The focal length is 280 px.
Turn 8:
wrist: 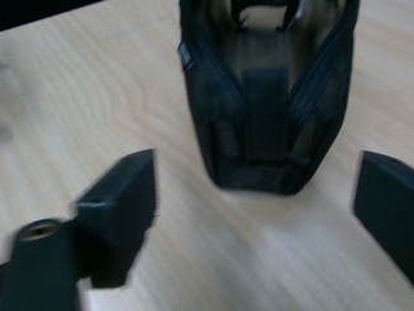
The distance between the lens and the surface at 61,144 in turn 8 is 20.6 cm.
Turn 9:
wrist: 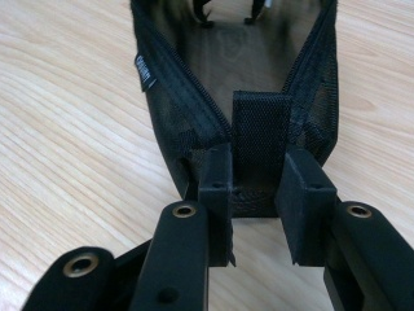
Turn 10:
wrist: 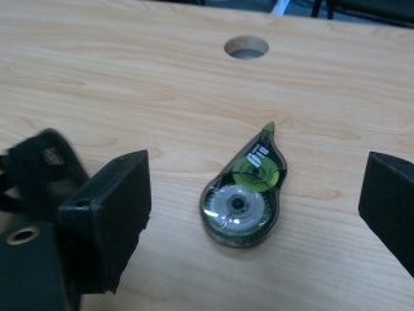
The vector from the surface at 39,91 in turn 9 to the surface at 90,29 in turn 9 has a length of 8.5 cm.
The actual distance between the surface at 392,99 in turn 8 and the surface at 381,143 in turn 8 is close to 5.3 cm.
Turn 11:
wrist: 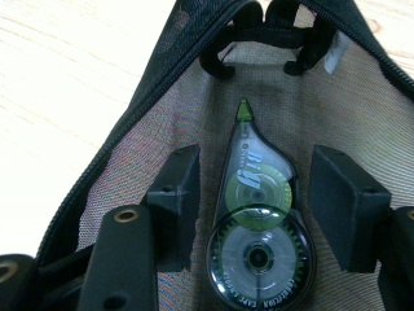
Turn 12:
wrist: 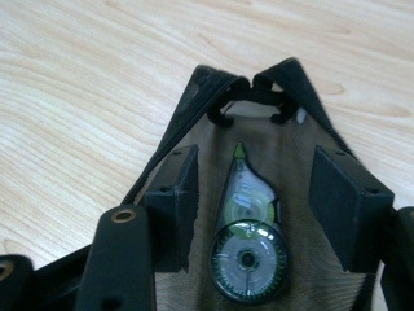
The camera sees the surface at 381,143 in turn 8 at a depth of 19.0 cm.
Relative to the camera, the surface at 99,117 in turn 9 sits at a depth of 20.2 cm.
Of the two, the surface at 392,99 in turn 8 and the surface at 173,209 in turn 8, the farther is the surface at 392,99 in turn 8.
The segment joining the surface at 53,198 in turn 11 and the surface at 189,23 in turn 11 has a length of 11.9 cm.
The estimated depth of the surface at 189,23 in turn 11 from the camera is 10.1 cm.
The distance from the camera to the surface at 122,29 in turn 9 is 26.6 cm.
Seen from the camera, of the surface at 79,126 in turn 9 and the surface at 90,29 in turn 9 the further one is the surface at 90,29 in turn 9.
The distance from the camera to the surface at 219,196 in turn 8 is 17.2 cm.
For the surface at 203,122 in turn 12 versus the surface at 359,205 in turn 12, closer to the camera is the surface at 359,205 in turn 12.
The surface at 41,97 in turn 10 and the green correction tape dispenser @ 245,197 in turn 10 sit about 22.7 cm from each other.
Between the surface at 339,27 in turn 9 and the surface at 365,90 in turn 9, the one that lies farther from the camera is the surface at 339,27 in turn 9.
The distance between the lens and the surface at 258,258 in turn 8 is 14.8 cm.
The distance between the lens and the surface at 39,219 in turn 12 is 20.9 cm.
